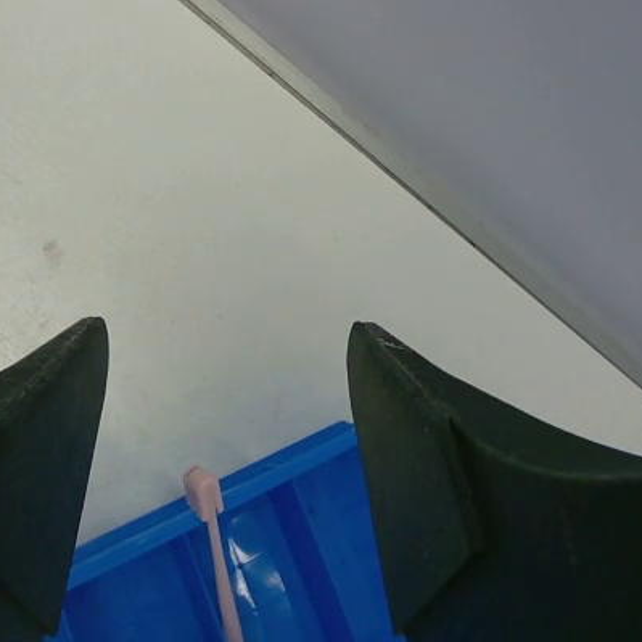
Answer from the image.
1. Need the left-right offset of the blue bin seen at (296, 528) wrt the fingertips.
right: 0.047 m
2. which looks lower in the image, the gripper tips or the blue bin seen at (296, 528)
the blue bin seen at (296, 528)
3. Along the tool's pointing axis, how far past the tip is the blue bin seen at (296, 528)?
0.066 m
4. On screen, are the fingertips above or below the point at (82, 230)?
below
